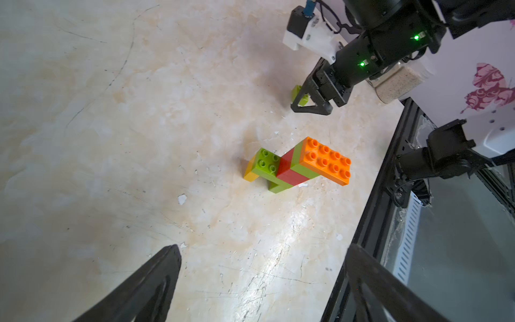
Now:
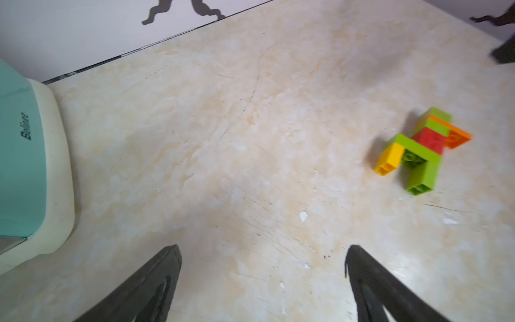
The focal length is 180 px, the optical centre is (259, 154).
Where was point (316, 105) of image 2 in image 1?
[202, 85]
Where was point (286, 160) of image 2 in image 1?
[166, 144]
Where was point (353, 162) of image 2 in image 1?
[235, 143]
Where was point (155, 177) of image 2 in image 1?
out of view
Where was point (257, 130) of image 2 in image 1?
[129, 109]
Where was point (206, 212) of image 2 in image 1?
[49, 214]
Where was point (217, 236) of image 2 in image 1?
[68, 240]
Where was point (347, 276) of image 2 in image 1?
[221, 245]
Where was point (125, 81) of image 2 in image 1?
out of view
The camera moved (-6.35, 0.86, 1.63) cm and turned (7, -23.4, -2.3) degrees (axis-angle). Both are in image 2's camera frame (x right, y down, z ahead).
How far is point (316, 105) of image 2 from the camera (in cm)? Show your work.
In image 1: (202, 85)
Lens distortion: small
Without the rotation = (202, 85) rotated by (-7, 23.4, 2.3) degrees = (280, 111)
Parallax in x = 280 - 316 = -36 px
Pixels from centre = 280 - 259 = 21 px
Depth = (focal length · move right - pixels from centre · move ahead) / parallax = (180 · (-6.35) - 21 · 1.63) / (-36) = (-1143 - 34.23) / (-36) = -1177.23 / (-36) = 32.7 cm
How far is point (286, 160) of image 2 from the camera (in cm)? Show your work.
In image 1: (166, 144)
Lens distortion: small
Without the rotation = (166, 144) rotated by (-7, 23.4, 2.3) degrees = (247, 164)
Parallax in x = 247 - 286 = -39 px
Pixels from centre = 247 - 259 = -12 px
Depth = (focal length · move right - pixels from centre · move ahead) / parallax = (180 · (-6.35) - (-12) · 1.63) / (-39) = (-1143 - (-19.56)) / (-39) = -1123.44 / (-39) = 28.8 cm
